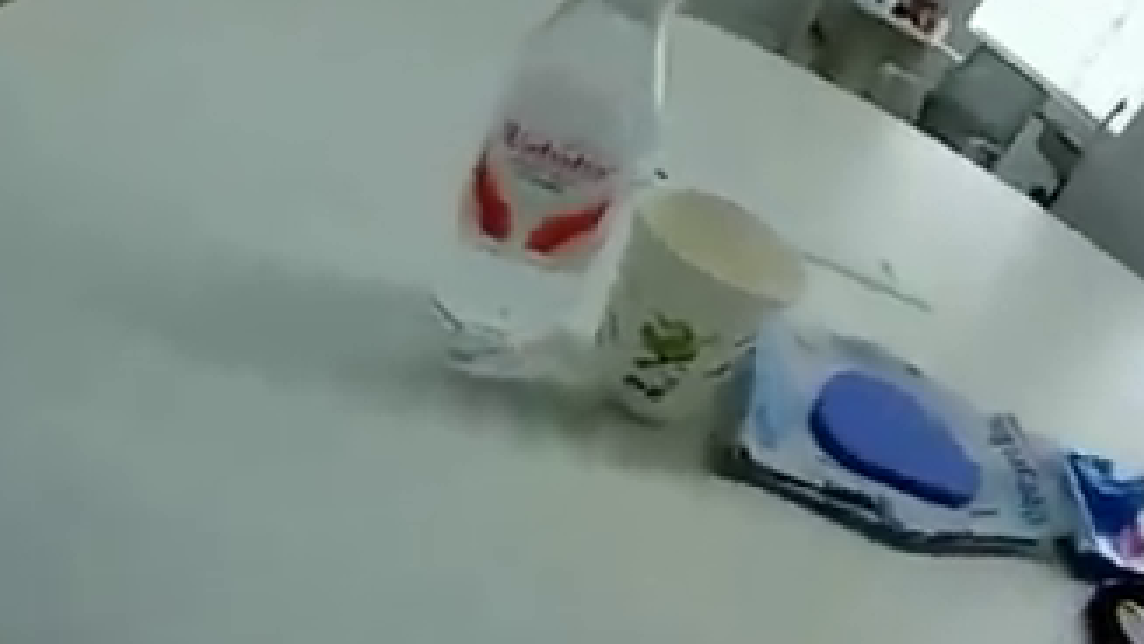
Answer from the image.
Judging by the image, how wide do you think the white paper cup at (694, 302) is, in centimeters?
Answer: A gripper closing on the white paper cup at (694, 302) needs an opening of about 5.8 centimeters.
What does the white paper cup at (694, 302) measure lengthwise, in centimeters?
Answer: The estimate for the length of the white paper cup at (694, 302) is 9.8 centimeters.
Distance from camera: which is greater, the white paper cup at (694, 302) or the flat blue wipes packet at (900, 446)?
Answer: Of the white paper cup at (694, 302) and the flat blue wipes packet at (900, 446), the camera is farther from the flat blue wipes packet.
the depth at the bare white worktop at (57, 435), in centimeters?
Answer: The depth of the bare white worktop at (57, 435) is 17.9 centimeters.
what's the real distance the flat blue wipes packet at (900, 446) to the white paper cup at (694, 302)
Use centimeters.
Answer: Taking depth into account, the flat blue wipes packet at (900, 446) and the white paper cup at (694, 302) are 15.9 centimeters apart.
